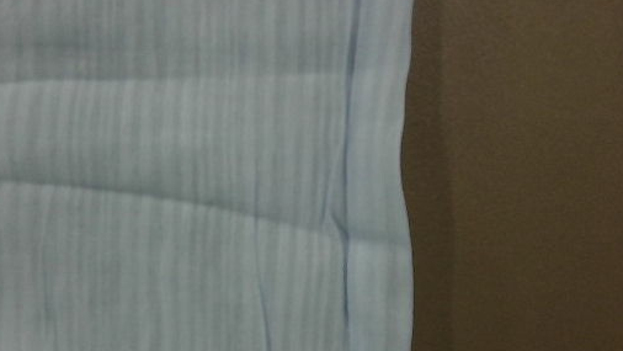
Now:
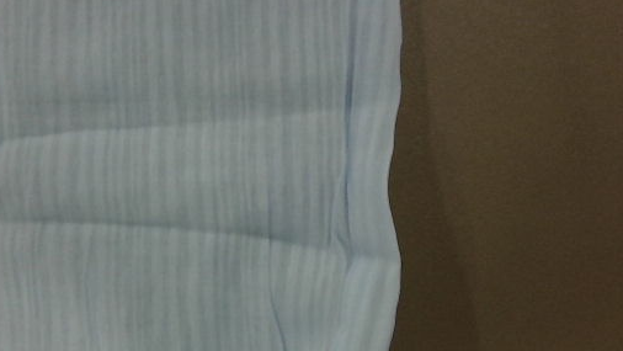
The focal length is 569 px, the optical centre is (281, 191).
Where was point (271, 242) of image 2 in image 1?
[257, 218]
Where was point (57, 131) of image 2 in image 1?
[18, 79]
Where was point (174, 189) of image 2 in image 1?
[149, 151]
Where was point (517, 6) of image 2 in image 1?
out of view
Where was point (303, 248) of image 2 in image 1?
[293, 227]
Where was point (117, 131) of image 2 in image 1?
[87, 82]
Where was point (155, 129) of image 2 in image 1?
[131, 83]
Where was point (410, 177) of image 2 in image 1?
[416, 152]
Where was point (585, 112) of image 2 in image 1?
[613, 89]
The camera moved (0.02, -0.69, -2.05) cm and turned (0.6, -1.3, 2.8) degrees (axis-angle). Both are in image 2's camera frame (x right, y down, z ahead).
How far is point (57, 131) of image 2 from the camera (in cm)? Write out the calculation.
Same point in image 1: (18, 79)
Lens distortion: small
Corrected for the turn = (18, 79) rotated by (-0.6, 1.3, -2.8) degrees = (29, 99)
Parallax in y = 99 − 131 = -32 px
Pixels from centre = 99 − 191 = -92 px
Depth = (focal length × move down − pixels from centre × move ahead) / parallax = (569 × (-0.69) − (-92) × (-2.05)) / (-32) = (-392.61 − 188.6) / (-32) = -581.21 / (-32) = 18.2 cm
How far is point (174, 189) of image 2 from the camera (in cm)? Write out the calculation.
Same point in image 1: (149, 151)
Lens distortion: small
Corrected for the turn = (149, 151) rotated by (-0.6, 1.3, -2.8) degrees = (161, 163)
Parallax in y = 163 − 189 = -26 px
Pixels from centre = 163 − 191 = -28 px
Depth = (focal length × move down − pixels from centre × move ahead) / parallax = (569 × (-0.69) − (-28) × (-2.05)) / (-26) = (-392.61 − 57.4) / (-26) = -450.01 / (-26) = 17.3 cm
